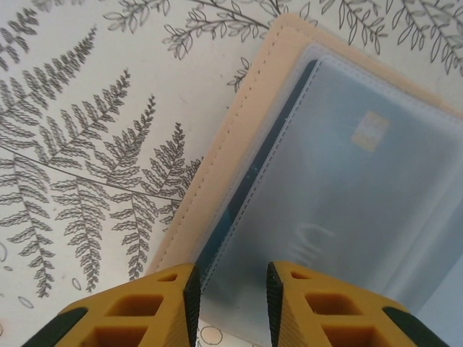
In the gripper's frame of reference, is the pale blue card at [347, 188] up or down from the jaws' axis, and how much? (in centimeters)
2.6 centimeters up
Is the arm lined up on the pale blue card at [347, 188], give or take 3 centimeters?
no
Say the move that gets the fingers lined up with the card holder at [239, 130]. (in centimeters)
0.2 centimeters right, 4.3 centimeters up
